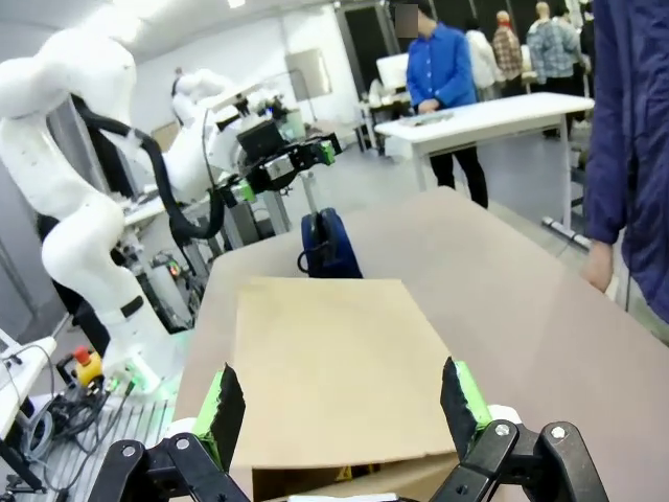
The actual distance between the point at (514, 146) and the point at (223, 38) is close to 14 feet.
Straight-line distance, the point at (446, 300) to the point at (322, 107): 18 feet.
The estimated depth of the point at (424, 88) from the camera is 7 feet.
The point at (424, 88) and the point at (489, 360) are 6 feet apart.
The estimated depth of the point at (322, 107) from the camera is 18 feet.
Relative to the camera, the point at (223, 38) sits at a depth of 16 feet.
Of the point at (446, 300) and the point at (489, 360), the more distant from the viewpoint is the point at (446, 300).
